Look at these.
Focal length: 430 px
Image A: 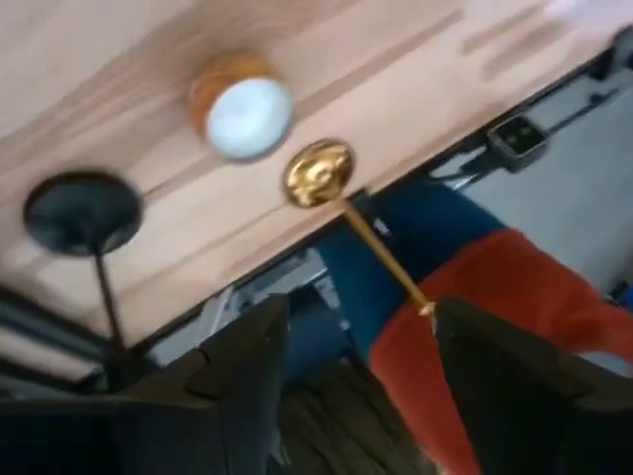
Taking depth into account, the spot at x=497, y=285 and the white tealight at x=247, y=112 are 47.2 cm apart.
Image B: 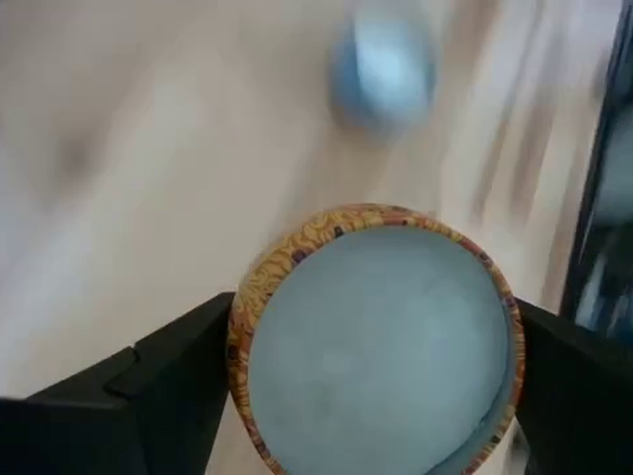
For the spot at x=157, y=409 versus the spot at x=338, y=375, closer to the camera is the spot at x=157, y=409.
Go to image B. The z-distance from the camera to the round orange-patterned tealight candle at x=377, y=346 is 8.8 cm.
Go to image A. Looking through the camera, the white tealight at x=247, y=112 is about 25.0 cm away.
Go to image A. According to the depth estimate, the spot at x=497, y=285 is 59.1 cm from the camera.
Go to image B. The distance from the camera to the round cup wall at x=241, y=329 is 8.2 cm.
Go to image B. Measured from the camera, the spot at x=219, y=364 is 8.9 cm away.
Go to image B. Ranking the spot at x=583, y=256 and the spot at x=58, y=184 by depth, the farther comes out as the spot at x=583, y=256.
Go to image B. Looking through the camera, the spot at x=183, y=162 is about 22.3 cm away.
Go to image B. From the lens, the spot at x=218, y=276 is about 22.2 cm away.
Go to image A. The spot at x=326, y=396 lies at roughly 133.2 cm from the camera.
